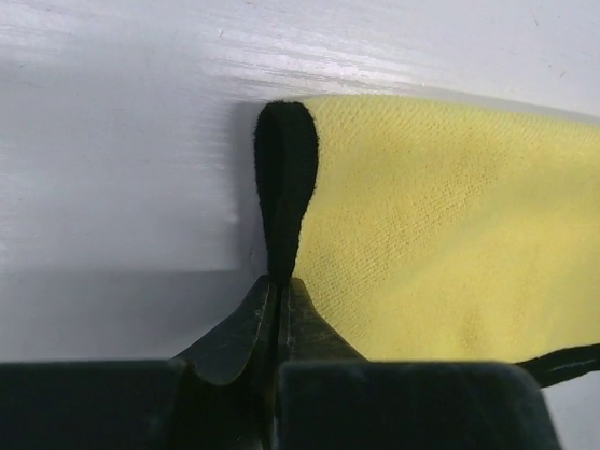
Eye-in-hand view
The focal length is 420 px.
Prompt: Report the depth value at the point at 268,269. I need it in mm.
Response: Around 142 mm.

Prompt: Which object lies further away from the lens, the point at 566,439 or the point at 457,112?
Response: The point at 566,439.

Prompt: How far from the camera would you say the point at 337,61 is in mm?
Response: Around 137 mm.

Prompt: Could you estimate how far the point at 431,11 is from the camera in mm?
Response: Around 147 mm.

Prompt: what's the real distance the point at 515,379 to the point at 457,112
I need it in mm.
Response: Around 135 mm.

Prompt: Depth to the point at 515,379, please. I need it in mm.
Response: Around 33 mm.

